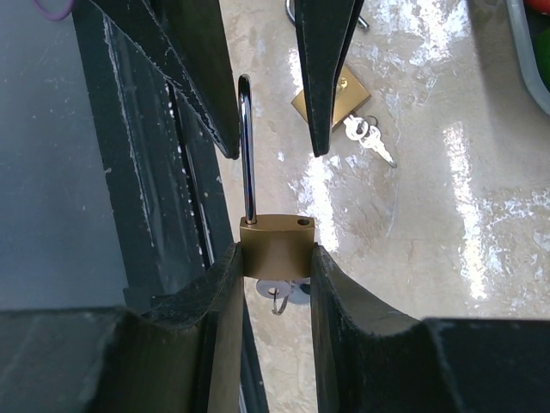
<question>Camera-to-spot at (221,157) range?</question>
<answer>356 mm.</answer>
<question>Camera-to-spot at (15,33) range?</question>
<answer>432 mm.</answer>
<question>Camera-to-spot at (30,189) range?</question>
<answer>453 mm.</answer>
<question>Camera-to-spot at (254,99) range?</question>
<answer>336 mm.</answer>
<question>Camera-to-spot at (476,336) range?</question>
<answer>32 mm.</answer>
<question>Camera-to-spot at (177,206) range?</question>
<answer>378 mm.</answer>
<question>Please report the distance between the lens and the spot at (26,207).</question>
<answer>461 mm.</answer>
<question>I'd like to know the distance between the spot at (254,99) and the spot at (15,33).</question>
<answer>352 mm.</answer>
